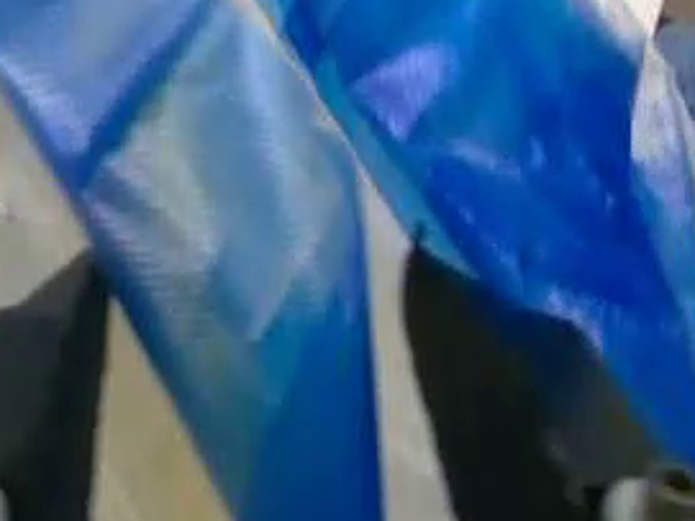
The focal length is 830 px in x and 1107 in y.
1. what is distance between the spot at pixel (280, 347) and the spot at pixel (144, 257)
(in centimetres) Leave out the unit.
2.2
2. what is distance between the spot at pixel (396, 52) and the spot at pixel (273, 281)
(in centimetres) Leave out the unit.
3.3
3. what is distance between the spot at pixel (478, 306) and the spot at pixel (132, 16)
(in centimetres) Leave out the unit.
5.8
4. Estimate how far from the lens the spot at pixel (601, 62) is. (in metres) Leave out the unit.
0.135
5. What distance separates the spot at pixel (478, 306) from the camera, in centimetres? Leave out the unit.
12.0
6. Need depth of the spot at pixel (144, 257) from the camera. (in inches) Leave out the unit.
4.6
